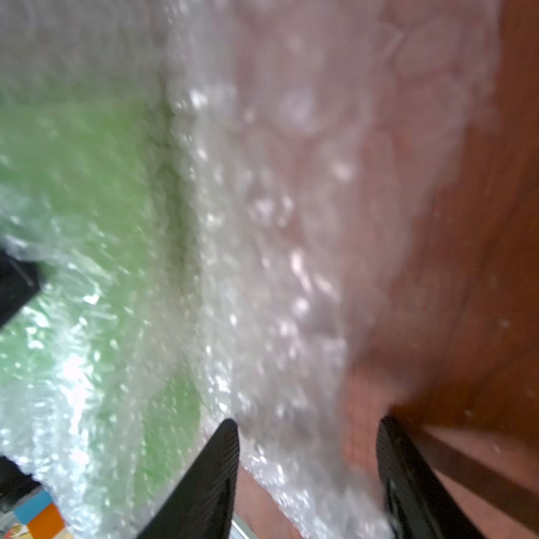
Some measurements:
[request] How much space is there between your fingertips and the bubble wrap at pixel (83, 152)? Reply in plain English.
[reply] The bubble wrap at pixel (83, 152) is located 3.9 inches from the end effector's fingertips.
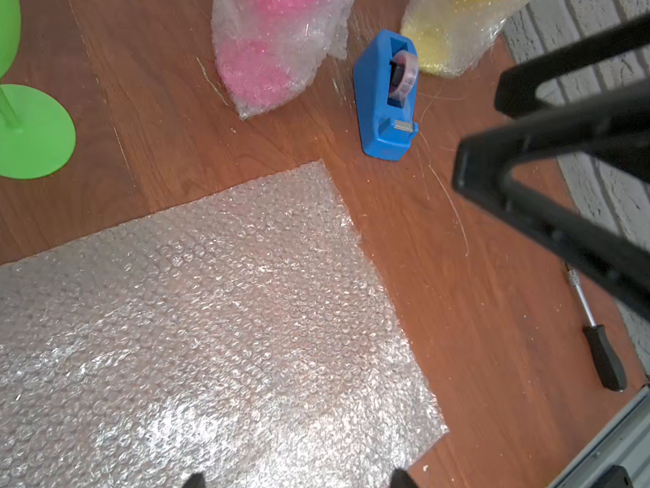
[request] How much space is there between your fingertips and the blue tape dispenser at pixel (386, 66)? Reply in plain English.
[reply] The blue tape dispenser is located 14.7 inches from the end effector's fingertips.
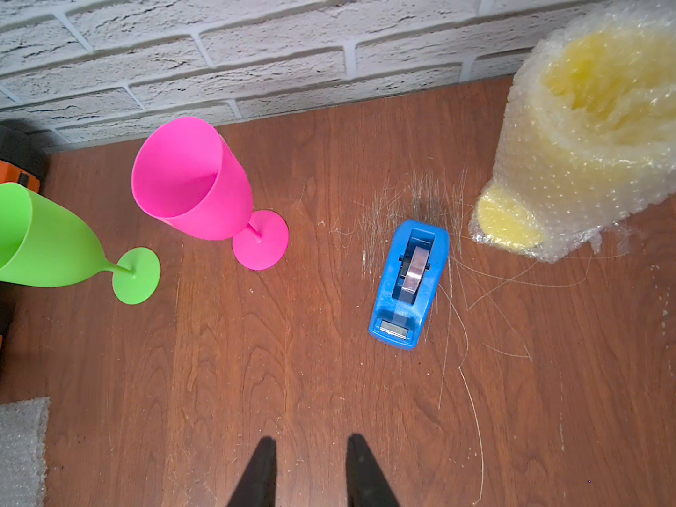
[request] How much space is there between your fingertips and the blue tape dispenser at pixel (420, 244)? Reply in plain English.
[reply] The blue tape dispenser is located 10.1 inches from the end effector's fingertips.
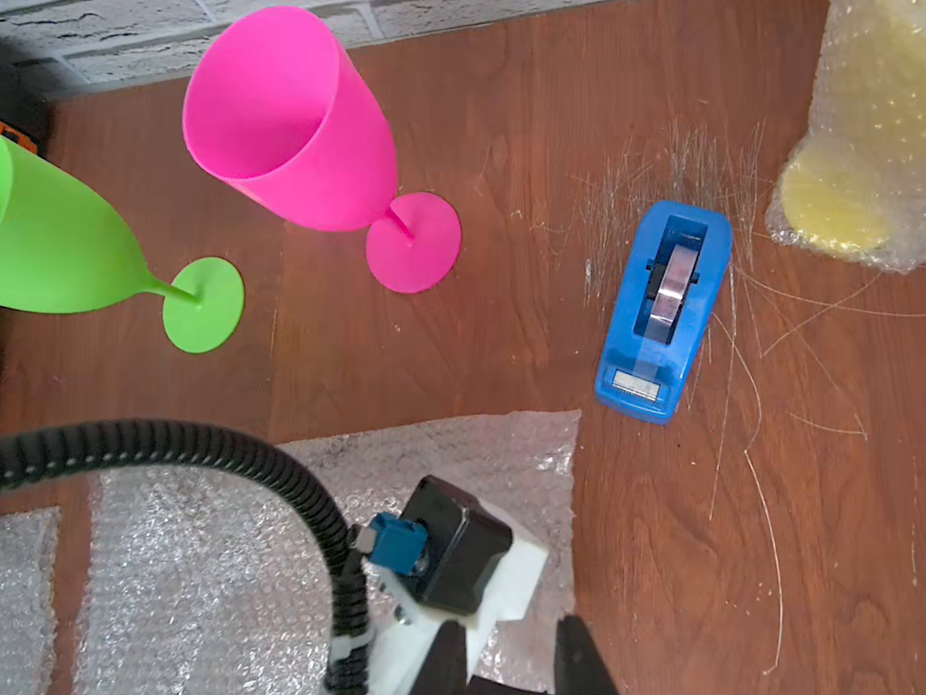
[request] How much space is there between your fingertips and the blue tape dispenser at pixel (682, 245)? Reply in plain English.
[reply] The blue tape dispenser is located 10.1 inches from the end effector's fingertips.
